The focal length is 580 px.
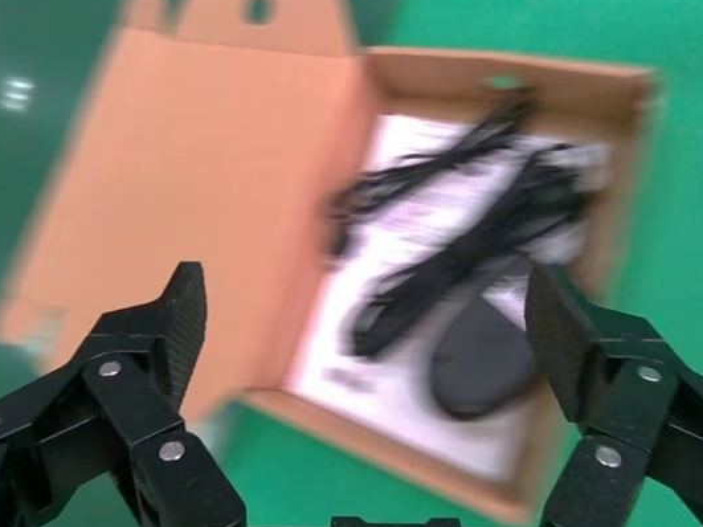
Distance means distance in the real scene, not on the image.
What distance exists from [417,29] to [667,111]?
0.476 feet

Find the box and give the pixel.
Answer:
(172, 180)

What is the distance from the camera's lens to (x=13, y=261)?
421 mm

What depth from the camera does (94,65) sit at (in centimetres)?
43.9

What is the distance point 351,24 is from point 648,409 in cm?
31.7

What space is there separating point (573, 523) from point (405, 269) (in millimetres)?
231

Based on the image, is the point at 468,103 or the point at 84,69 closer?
the point at 468,103

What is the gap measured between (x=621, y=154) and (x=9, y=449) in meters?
0.279

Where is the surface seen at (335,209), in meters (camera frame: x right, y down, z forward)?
(-0.010, -0.031, 0.335)

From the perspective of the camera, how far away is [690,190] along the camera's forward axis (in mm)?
270

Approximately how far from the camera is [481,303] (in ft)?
0.947

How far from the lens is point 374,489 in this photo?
0.293 meters

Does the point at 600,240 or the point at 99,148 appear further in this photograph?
the point at 99,148

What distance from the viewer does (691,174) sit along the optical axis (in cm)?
27.2

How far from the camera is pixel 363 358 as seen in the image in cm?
30.8

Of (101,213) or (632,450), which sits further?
(101,213)

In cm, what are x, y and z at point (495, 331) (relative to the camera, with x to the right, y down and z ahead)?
(7.0, 3.3, 28.2)

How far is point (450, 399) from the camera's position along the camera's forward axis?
0.929 ft
